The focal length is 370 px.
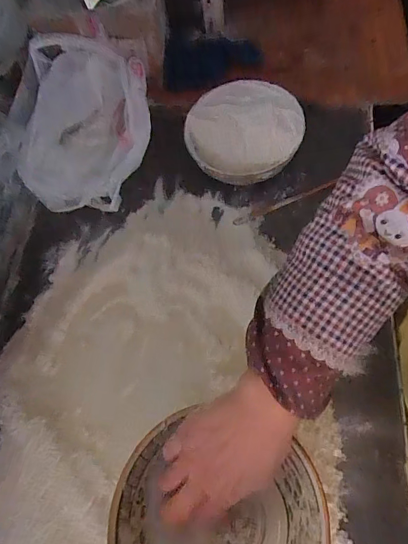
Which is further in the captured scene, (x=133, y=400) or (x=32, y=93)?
(x=32, y=93)

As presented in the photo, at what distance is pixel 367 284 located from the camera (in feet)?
0.92

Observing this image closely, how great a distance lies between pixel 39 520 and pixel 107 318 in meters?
0.26

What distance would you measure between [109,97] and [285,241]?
40.7cm

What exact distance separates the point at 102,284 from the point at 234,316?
0.666 ft

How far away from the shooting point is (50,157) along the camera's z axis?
58.9 centimetres

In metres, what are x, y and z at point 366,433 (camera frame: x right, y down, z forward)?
(0.209, 0.208, 0.472)

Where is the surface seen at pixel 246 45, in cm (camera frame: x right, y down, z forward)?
(7.8, -42.1, 68.0)

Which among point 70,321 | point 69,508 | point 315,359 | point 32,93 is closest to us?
point 315,359

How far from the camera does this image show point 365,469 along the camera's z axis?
0.46m

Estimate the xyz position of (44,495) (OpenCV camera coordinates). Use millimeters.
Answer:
(-196, 274, 449)

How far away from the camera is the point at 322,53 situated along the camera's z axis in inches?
27.68

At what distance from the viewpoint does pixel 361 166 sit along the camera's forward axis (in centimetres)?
28.7

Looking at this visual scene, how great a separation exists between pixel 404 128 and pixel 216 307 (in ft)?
1.07

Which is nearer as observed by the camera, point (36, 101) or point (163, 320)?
point (163, 320)

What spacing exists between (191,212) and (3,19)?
1.399 feet

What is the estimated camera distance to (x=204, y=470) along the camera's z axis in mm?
332

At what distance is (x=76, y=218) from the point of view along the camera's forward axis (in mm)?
605

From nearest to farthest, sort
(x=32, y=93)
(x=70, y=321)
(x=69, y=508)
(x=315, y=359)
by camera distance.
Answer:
(x=315, y=359)
(x=69, y=508)
(x=70, y=321)
(x=32, y=93)

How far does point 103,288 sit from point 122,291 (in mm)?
31

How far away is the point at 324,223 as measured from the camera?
301 millimetres

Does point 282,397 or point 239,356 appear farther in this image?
point 239,356

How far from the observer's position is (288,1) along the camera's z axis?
2.339ft
